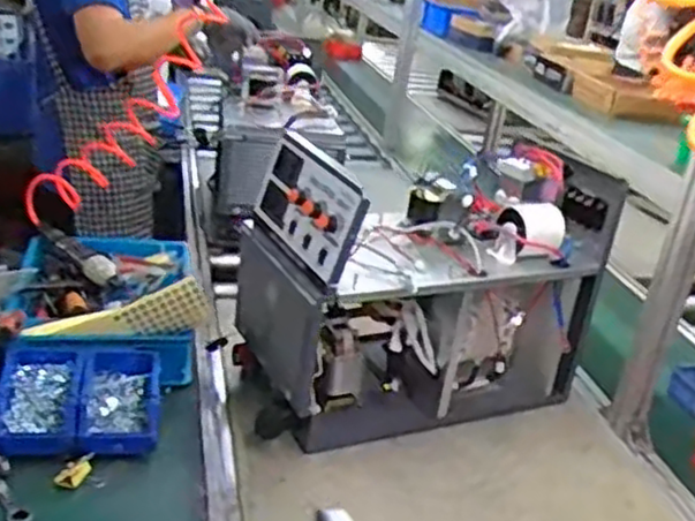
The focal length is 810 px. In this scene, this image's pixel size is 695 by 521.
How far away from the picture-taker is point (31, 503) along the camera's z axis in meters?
0.93

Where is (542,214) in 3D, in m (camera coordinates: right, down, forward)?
(0.285, -0.067, 1.198)

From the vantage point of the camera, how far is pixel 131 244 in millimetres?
1378

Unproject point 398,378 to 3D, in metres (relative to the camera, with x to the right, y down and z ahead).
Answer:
(0.075, 0.174, 1.204)

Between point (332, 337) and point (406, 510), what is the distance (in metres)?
0.26

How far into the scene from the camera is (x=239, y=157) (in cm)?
164.3

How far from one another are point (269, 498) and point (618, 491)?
0.49 meters

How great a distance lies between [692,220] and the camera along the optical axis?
1.13 m

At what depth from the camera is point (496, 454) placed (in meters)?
1.19

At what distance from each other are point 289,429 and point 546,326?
0.43 m

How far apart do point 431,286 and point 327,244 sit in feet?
0.59

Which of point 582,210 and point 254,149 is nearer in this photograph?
point 582,210

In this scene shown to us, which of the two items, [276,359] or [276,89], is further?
[276,89]

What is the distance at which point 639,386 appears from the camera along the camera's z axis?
121.0 centimetres

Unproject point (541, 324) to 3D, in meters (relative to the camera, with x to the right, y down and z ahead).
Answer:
(0.295, 0.097, 1.244)

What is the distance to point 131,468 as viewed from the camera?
1.01 m

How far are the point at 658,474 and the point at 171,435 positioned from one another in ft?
2.27

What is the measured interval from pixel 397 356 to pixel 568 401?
0.31m

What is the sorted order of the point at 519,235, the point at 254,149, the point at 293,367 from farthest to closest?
the point at 254,149, the point at 519,235, the point at 293,367

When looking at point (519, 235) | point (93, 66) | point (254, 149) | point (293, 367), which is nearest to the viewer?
point (293, 367)

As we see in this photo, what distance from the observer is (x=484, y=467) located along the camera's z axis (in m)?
1.16

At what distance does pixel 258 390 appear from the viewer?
116.8 centimetres

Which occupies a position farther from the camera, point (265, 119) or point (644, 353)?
point (265, 119)
